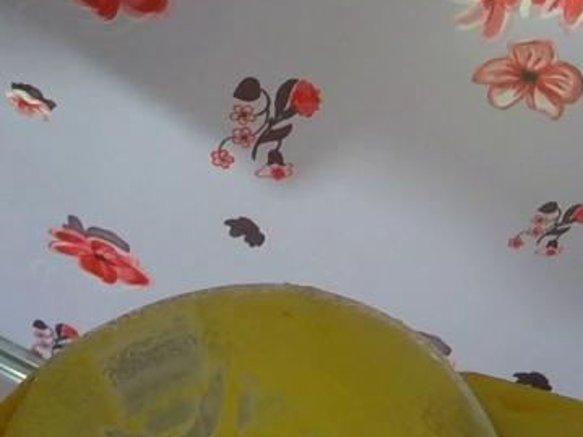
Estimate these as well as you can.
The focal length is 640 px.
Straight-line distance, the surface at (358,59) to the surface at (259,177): 0.146 m.
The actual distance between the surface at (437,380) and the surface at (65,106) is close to 0.512 m.
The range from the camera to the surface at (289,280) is 0.647 m.
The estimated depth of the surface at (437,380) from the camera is 0.081 m.
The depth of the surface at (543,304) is 0.608 m.
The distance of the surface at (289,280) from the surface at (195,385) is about 0.574 m.
